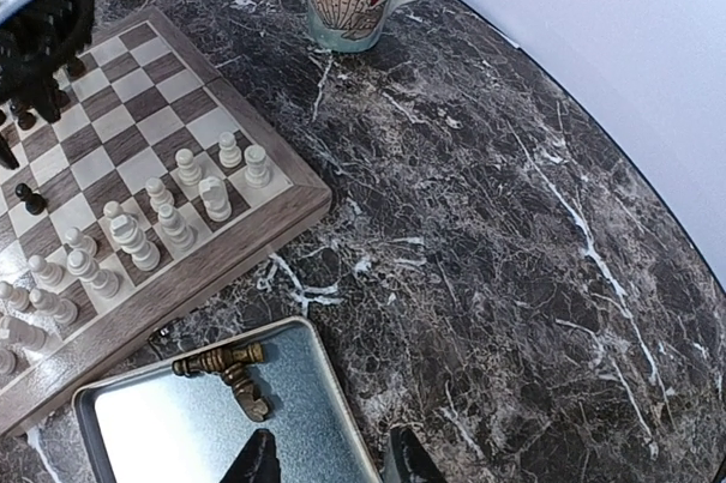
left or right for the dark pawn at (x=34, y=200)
Left

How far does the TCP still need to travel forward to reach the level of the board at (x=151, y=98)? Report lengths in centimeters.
Approximately 25.4 cm

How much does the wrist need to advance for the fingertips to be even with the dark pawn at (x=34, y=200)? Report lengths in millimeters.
Approximately 164 mm

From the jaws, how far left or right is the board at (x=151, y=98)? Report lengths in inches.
Left 5.7 in

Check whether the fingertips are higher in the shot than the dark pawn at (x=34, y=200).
No

